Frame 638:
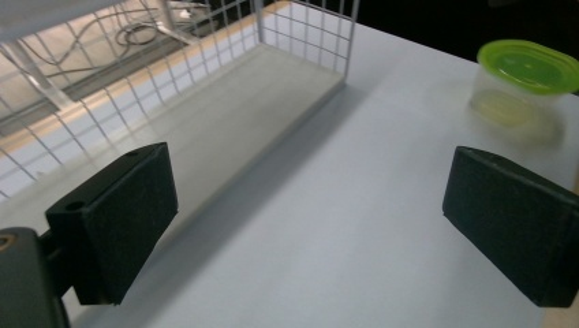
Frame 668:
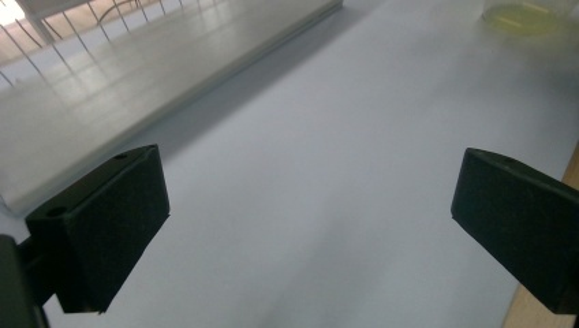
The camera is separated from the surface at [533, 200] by 3 in.
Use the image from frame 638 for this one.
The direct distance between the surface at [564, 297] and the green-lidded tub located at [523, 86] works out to 13 in.
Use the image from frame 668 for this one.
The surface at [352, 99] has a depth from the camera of 10 in.
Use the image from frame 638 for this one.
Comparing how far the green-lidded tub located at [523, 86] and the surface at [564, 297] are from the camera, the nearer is the surface at [564, 297].
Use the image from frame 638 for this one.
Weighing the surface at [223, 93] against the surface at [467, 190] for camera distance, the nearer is the surface at [467, 190].
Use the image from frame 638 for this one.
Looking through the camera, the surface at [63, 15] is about 10 in away.
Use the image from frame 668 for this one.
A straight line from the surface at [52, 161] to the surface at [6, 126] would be 3 in long.
